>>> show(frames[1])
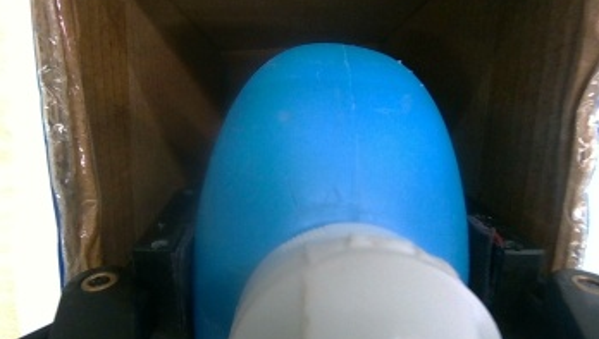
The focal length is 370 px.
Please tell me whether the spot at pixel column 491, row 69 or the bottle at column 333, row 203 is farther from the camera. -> spot at pixel column 491, row 69
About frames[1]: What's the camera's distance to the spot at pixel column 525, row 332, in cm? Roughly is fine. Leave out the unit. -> 7
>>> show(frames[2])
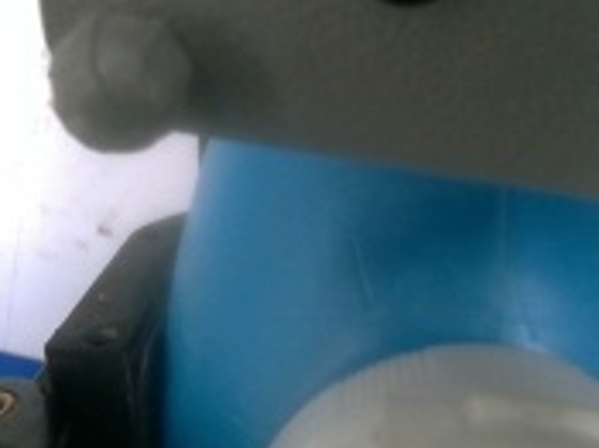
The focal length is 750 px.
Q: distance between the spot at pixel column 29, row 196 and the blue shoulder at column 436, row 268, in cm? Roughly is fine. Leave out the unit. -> 33
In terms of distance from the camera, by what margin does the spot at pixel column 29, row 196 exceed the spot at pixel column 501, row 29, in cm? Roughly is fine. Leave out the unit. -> 32
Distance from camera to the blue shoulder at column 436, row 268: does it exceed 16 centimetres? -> no
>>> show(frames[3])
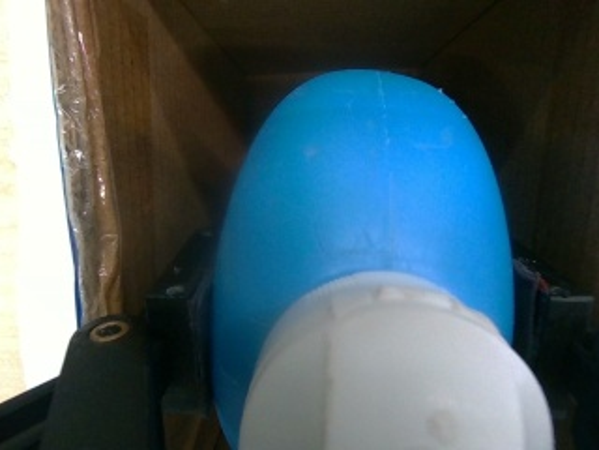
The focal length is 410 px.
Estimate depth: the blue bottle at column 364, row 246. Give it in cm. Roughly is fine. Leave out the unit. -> 7
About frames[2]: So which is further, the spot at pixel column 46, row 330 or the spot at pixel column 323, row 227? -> spot at pixel column 46, row 330
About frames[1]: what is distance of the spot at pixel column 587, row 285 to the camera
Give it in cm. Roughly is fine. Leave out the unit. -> 7
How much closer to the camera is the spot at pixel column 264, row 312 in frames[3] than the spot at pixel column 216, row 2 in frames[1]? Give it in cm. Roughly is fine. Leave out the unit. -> 6
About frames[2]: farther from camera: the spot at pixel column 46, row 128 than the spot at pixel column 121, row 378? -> yes
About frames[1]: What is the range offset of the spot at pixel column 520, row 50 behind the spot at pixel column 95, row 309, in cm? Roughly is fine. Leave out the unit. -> 3
